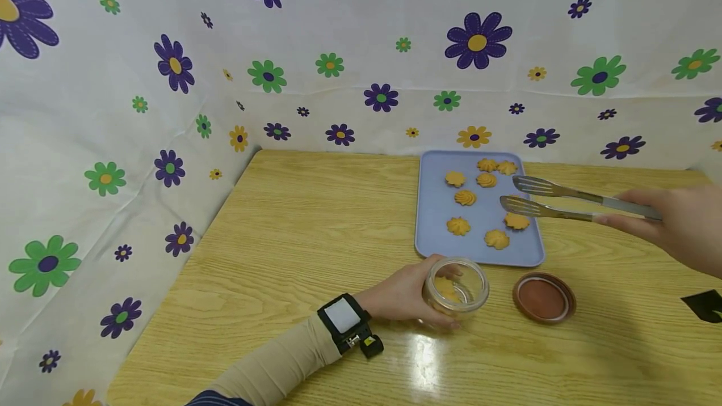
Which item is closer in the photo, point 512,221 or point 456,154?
point 512,221

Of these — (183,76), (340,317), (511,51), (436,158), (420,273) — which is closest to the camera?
(340,317)

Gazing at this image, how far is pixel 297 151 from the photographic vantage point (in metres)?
0.74

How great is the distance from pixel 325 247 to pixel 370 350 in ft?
0.70

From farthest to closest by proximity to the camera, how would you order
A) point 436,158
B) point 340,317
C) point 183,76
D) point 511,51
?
1. point 436,158
2. point 183,76
3. point 511,51
4. point 340,317

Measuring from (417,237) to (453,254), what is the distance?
0.07m

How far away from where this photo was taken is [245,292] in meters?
0.51

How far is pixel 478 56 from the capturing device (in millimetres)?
484

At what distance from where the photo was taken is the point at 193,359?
45.2 cm

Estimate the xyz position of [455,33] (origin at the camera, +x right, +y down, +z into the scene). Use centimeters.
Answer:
(15.3, -30.4, 46.1)

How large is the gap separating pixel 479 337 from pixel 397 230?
0.23 meters

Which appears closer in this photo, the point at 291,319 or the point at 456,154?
the point at 291,319

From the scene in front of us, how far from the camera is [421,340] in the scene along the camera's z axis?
0.43 metres

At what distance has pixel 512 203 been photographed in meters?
0.40

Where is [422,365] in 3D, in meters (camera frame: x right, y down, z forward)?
(0.088, 0.256, 0.410)

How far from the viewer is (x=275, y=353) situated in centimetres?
34.4

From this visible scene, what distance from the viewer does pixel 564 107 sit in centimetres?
52.0

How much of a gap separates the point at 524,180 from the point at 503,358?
0.28 meters

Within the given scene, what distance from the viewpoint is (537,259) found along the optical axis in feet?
1.58

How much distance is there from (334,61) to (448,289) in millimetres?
485

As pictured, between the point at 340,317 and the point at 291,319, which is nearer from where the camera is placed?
the point at 340,317

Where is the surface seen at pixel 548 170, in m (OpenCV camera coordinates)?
(0.412, -0.078, 0.621)

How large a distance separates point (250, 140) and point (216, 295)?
0.43m
